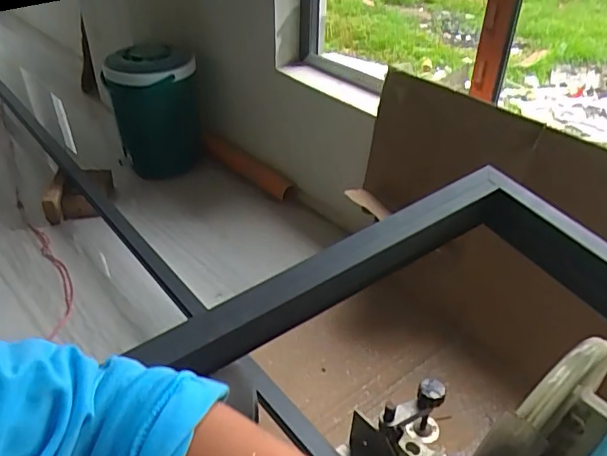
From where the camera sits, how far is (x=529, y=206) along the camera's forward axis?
1.706 feet

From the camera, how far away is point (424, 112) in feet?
3.18

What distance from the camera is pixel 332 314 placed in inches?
44.65

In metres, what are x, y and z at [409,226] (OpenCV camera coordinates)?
(0.104, -0.002, 0.524)

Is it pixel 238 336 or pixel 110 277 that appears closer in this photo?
pixel 238 336

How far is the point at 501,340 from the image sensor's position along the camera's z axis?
955 mm

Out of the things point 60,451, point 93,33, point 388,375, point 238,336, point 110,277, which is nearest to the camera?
point 60,451

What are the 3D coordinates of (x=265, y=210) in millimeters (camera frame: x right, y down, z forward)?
(-116, -54, 1610)

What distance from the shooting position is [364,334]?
43.08 inches

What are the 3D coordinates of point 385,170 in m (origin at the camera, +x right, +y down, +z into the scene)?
(0.173, -0.120, 1.117)

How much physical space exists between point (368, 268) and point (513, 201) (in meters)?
0.16

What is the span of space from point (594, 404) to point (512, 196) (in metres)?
0.21

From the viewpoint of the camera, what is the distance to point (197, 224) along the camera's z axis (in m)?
1.44

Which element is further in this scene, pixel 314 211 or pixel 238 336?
pixel 314 211

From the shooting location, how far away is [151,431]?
0.26 meters

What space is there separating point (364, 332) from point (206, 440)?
84.8cm

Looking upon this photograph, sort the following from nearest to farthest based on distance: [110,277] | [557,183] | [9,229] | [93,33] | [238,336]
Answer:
[238,336]
[557,183]
[110,277]
[9,229]
[93,33]

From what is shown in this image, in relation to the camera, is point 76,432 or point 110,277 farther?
point 110,277

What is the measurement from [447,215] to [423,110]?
476 mm

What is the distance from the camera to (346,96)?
141.6cm

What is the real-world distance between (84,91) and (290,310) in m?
2.20

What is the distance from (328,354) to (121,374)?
800 mm

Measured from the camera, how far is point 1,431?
0.24 m
